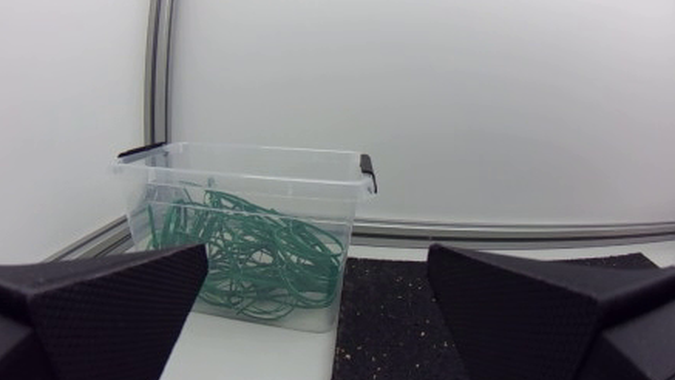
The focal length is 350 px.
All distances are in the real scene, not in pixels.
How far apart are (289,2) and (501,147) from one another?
47.2 centimetres

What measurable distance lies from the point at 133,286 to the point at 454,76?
61.3 cm

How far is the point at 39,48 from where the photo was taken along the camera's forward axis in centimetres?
29.3

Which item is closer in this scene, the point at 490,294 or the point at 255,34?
the point at 490,294

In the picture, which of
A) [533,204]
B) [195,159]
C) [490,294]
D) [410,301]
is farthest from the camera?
[533,204]

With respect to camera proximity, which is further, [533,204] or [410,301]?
[533,204]

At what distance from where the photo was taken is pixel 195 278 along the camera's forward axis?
9.5 cm

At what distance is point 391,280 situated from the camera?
1.520 ft

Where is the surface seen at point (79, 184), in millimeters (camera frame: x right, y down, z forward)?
(-378, 0, 415)

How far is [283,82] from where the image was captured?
1.957 ft

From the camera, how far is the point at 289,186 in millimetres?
300

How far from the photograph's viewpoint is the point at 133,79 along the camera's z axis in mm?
526

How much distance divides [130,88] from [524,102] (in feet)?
2.364

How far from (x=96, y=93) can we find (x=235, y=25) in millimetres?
281

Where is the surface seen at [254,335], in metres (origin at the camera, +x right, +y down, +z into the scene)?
(-0.087, 0.158, 0.346)

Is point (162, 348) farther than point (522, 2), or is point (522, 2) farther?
point (522, 2)

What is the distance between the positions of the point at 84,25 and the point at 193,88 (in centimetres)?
26.1

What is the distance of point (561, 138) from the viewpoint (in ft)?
1.938

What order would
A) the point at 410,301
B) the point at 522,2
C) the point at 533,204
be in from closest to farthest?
the point at 410,301 < the point at 522,2 < the point at 533,204

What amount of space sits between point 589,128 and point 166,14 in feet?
2.847

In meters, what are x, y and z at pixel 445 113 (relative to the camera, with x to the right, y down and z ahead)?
(0.195, -0.133, 0.595)

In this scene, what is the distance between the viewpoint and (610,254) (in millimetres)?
550

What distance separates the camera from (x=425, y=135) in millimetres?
607
